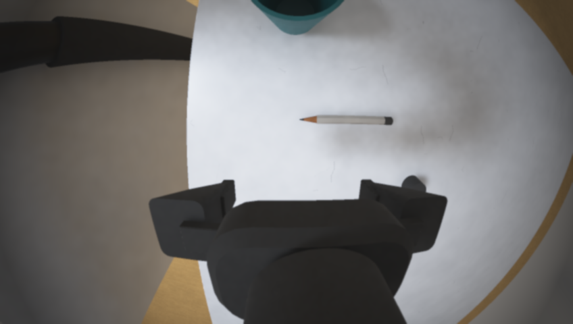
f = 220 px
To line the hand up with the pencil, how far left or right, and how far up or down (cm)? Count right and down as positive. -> +6.3, -4.1
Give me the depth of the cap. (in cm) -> 24.5
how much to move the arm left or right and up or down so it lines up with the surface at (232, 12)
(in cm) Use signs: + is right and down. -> -6.5, -16.1
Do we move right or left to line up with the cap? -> right
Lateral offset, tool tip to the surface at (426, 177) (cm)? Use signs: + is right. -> +19.3
